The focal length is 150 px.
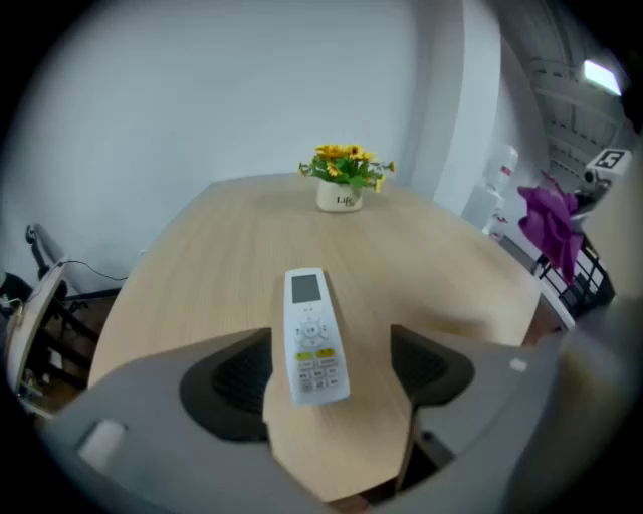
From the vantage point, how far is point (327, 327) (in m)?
0.143

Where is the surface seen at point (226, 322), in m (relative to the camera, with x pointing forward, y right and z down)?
(0.149, -0.112, 0.077)

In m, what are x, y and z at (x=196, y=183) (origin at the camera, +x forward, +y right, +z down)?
(0.607, -0.664, -0.382)

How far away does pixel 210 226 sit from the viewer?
304mm

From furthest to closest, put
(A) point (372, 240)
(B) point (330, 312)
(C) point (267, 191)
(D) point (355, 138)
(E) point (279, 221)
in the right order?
(D) point (355, 138) → (C) point (267, 191) → (E) point (279, 221) → (A) point (372, 240) → (B) point (330, 312)

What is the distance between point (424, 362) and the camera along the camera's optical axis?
50mm

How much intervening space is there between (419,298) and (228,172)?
905 millimetres

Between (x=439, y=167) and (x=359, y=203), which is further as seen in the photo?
(x=439, y=167)

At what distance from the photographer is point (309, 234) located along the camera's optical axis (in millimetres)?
292

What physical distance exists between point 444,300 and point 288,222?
0.323 meters

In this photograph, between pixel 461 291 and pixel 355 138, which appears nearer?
pixel 461 291

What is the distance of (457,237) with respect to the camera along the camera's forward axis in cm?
32.5

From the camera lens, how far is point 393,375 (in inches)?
4.60

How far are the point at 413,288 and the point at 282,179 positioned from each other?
2.123 feet

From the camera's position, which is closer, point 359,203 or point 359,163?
point 359,163

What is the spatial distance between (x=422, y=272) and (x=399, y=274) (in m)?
0.046

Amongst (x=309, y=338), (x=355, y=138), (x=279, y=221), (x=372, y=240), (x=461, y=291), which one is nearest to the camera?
(x=309, y=338)

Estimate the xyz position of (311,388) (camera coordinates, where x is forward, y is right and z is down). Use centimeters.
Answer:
(10.3, -1.0, 11.0)

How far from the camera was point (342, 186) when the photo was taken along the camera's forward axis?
33.2 cm

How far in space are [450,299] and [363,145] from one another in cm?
89.5

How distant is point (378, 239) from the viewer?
291mm

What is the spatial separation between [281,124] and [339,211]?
1.980ft

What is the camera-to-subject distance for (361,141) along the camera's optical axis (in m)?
0.720
